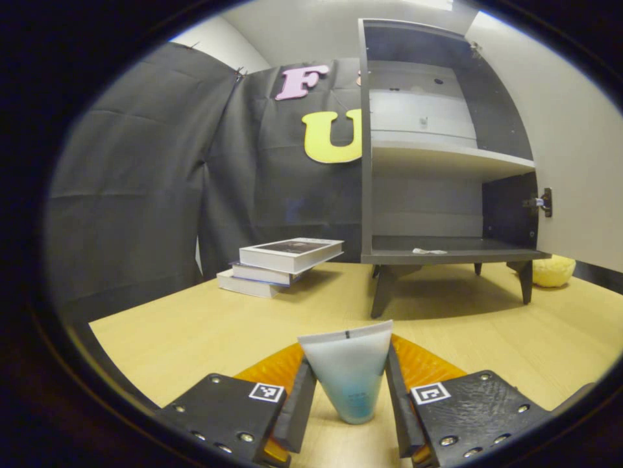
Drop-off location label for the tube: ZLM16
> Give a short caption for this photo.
Gripper holding a tube near an open cabinet
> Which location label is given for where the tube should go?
The tube should go to the location labelled ZLM16.
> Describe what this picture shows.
A gripper holds a white and blue tube over a light wooden table, with a stack of books and an open grey cabinet in front of a dark cloth backdrop.
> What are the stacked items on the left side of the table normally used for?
Reading
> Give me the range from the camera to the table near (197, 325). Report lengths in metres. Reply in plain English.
Relative to the camera, the table near (197, 325) sits at a depth of 0.287 m.
